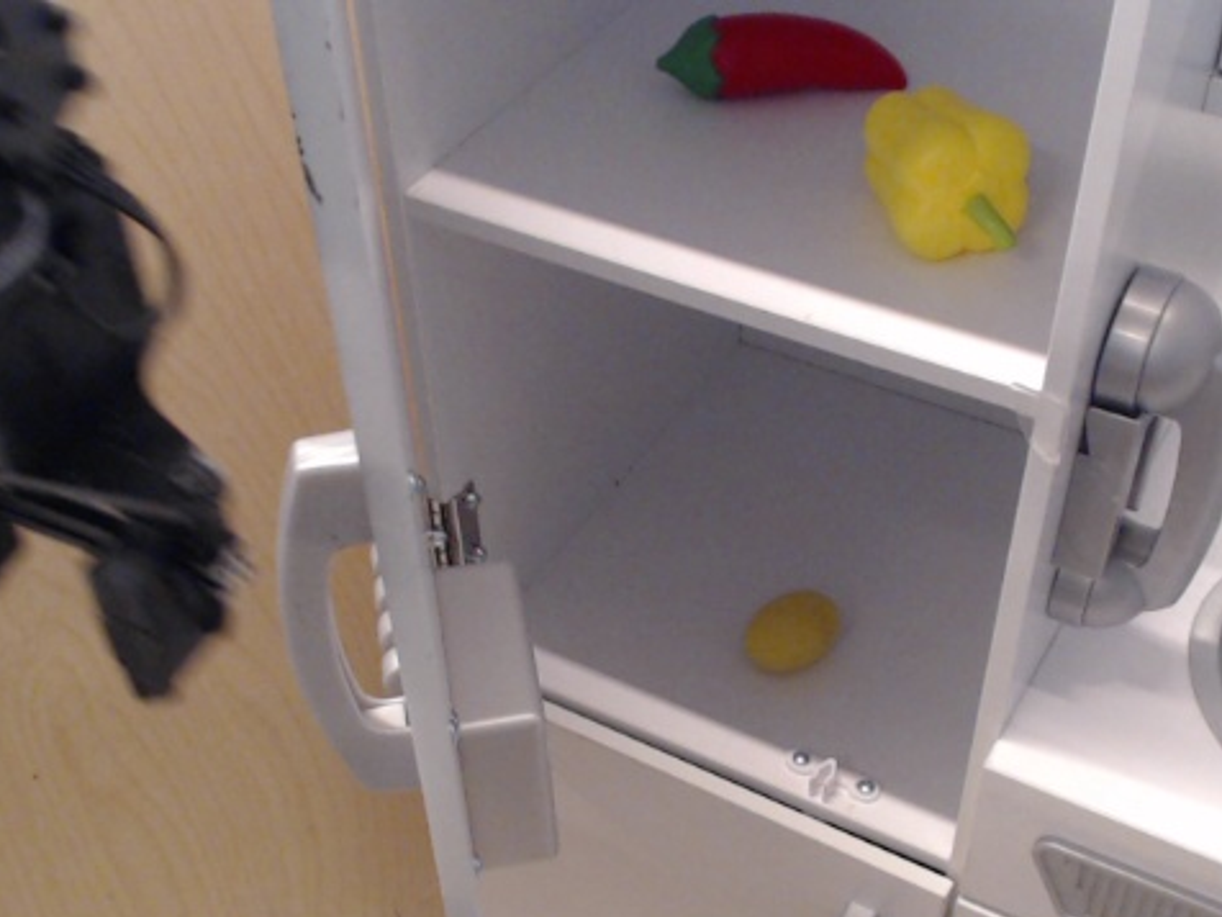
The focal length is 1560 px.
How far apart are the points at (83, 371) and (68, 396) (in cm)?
0.6
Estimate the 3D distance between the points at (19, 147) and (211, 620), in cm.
11.9
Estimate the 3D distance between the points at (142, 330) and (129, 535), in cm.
4.4
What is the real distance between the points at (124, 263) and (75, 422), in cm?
3.2
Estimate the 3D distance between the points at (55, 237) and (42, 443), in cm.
3.9
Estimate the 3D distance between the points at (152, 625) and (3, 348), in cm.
6.1
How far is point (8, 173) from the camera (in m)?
0.254
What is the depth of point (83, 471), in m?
0.291
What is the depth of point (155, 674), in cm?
32.5
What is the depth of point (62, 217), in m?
0.279
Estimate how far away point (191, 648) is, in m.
0.342
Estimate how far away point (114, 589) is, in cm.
30.2
